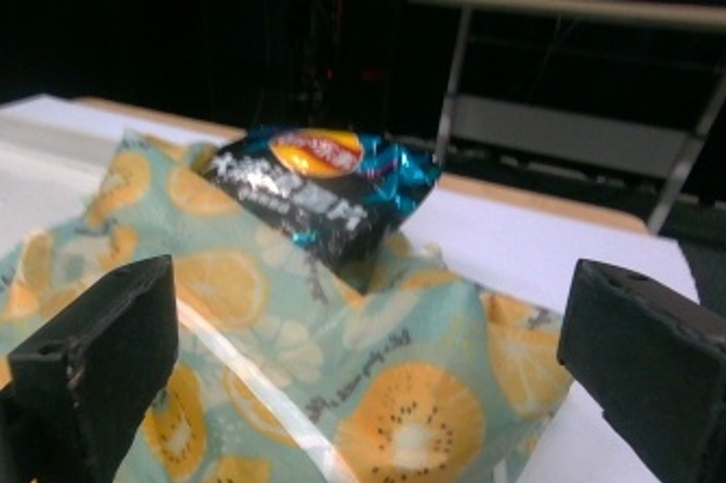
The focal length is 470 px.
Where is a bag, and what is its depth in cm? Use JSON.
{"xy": [296, 381], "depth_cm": 15.9}
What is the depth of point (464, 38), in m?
1.553
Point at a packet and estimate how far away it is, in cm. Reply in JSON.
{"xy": [329, 190], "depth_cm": 28.7}
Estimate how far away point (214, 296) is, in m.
0.191
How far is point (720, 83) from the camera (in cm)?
131.8
